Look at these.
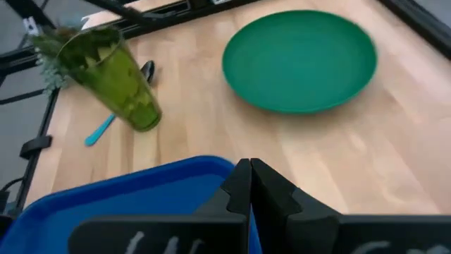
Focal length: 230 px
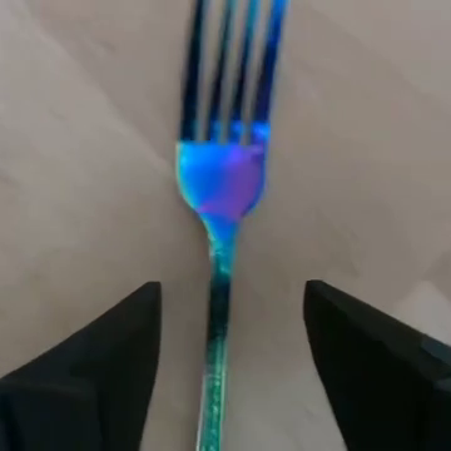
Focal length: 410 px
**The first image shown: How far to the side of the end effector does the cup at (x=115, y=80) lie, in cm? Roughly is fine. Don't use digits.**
left fifteen centimetres

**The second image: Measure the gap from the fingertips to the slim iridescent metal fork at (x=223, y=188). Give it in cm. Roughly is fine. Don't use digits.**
three centimetres

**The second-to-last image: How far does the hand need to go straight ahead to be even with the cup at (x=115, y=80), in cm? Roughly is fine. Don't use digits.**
twenty centimetres

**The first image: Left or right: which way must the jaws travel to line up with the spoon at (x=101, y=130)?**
left

